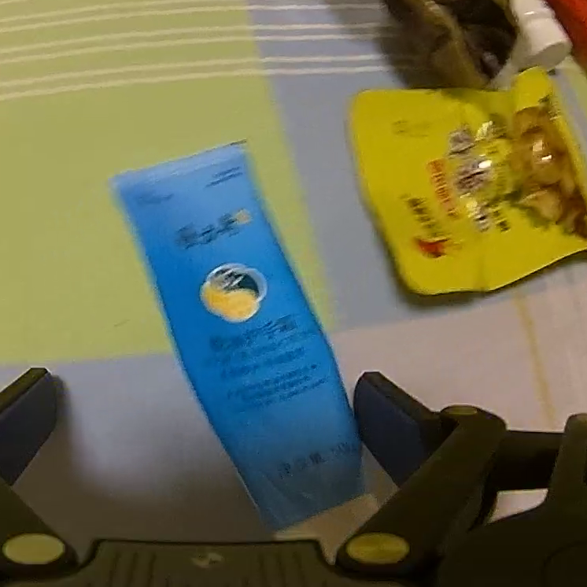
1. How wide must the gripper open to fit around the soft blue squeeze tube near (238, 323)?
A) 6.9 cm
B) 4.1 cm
B
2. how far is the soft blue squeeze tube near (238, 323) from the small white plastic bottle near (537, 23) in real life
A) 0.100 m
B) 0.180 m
B
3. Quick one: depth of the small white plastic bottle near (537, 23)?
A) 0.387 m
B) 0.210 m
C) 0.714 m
B
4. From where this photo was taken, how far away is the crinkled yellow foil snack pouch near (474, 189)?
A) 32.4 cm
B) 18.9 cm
B
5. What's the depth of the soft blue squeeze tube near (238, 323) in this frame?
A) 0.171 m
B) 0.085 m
A
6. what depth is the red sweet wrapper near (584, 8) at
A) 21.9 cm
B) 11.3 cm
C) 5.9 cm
A
